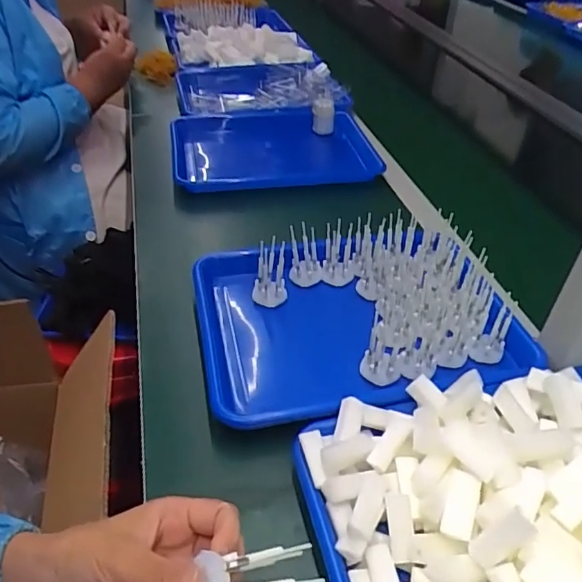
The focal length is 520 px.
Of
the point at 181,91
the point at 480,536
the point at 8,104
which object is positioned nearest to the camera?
the point at 480,536

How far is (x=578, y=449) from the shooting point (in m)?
0.39

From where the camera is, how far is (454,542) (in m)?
0.37

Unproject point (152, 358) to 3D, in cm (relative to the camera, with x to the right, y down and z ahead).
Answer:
(-14.2, 6.9, 53.6)

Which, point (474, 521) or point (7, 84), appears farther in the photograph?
point (7, 84)

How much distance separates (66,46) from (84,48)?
0.13 metres

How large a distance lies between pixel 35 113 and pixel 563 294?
0.98 metres

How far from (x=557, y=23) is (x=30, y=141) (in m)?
1.70

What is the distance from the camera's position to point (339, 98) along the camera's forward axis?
1.04 metres

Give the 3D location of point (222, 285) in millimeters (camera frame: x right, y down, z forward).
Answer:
(-84, -7, 642)

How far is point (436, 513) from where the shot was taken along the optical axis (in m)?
0.37

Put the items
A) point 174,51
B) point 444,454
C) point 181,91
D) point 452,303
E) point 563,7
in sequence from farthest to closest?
point 563,7, point 174,51, point 181,91, point 452,303, point 444,454

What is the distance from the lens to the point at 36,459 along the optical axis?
87.4 centimetres

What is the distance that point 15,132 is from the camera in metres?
0.96

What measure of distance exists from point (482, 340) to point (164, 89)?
91.9 cm

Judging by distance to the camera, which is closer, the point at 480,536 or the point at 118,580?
the point at 118,580

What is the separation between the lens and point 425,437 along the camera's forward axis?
42.2cm

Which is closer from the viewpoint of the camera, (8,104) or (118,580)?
(118,580)

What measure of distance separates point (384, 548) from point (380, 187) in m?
0.57

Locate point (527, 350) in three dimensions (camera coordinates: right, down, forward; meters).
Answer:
(0.242, 0.061, 0.535)

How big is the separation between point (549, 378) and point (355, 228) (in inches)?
10.58

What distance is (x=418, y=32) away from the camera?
159.6cm

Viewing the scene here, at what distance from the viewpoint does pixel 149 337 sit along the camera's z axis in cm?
53.8
